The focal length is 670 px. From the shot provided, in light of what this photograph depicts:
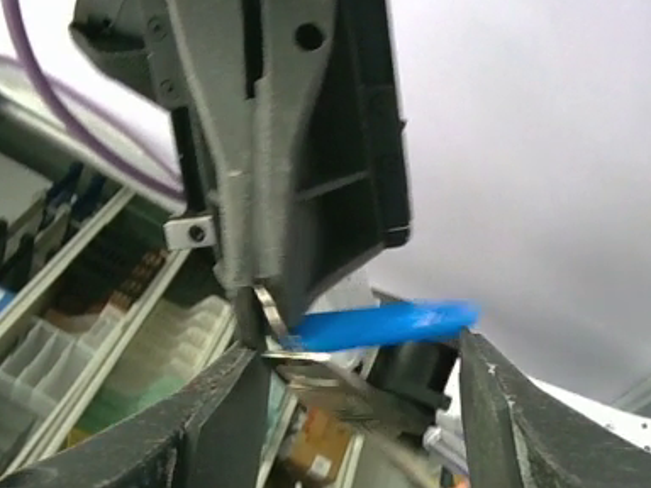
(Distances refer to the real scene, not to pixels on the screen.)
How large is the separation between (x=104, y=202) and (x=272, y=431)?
1.214 metres

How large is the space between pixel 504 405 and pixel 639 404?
807 mm

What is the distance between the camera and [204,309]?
2742mm

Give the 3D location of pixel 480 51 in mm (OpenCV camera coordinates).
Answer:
(148, -183, 627)

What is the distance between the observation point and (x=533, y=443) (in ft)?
0.266

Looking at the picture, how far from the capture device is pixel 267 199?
14.8cm

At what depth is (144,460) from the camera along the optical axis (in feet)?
0.263

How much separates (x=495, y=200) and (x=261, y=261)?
0.613 meters

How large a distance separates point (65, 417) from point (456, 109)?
1.782 meters

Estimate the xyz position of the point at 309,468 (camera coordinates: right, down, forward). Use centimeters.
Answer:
(-5.3, 77.9, 230.2)

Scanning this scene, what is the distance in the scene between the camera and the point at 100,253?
2633mm

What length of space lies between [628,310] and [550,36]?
0.347 m

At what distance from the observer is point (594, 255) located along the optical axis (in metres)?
0.722

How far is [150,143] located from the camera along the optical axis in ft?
2.586

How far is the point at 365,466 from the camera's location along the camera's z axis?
2.842 metres

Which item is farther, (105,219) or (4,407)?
(105,219)

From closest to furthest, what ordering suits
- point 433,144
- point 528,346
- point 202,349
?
point 433,144 < point 528,346 < point 202,349

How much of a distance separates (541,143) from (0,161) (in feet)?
9.313

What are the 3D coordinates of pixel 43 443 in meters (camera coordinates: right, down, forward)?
(-0.809, 0.575, 1.978)

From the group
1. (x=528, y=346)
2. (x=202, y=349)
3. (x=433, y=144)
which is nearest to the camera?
(x=433, y=144)

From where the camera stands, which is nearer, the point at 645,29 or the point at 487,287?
the point at 645,29

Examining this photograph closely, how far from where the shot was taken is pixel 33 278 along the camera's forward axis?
2451mm

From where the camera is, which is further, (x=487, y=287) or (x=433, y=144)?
(x=487, y=287)
